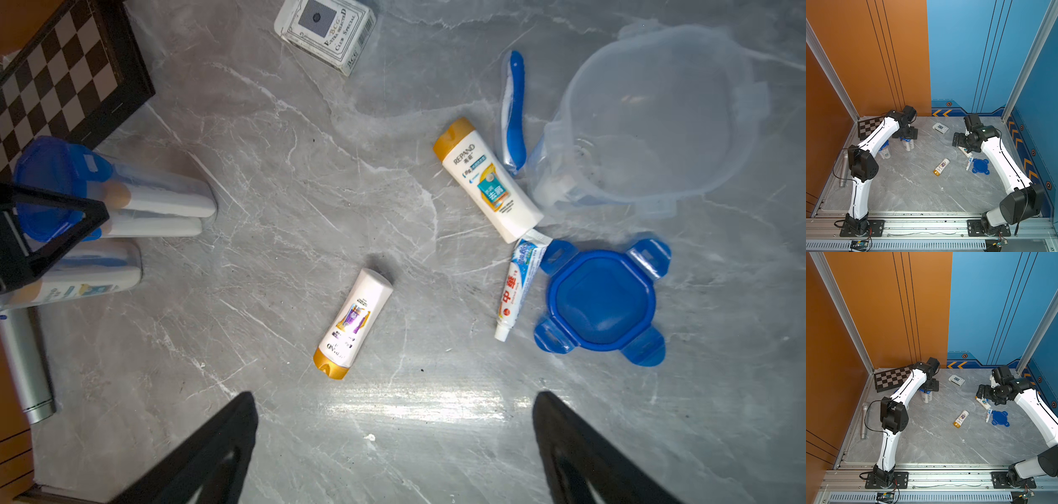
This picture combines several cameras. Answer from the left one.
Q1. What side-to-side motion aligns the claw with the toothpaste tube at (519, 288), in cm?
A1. Best guess: 11.7 centimetres right.

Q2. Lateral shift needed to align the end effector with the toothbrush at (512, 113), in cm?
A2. For the toothbrush at (512, 113): 11.3 centimetres right.

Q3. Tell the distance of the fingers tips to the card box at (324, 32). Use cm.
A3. Estimated at 36.0 centimetres.

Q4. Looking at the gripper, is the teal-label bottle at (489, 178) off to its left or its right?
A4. Right, judging by the image.

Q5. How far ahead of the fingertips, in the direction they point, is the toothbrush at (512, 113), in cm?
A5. Roughly 23.8 centimetres.

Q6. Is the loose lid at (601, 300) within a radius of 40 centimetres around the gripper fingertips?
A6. yes

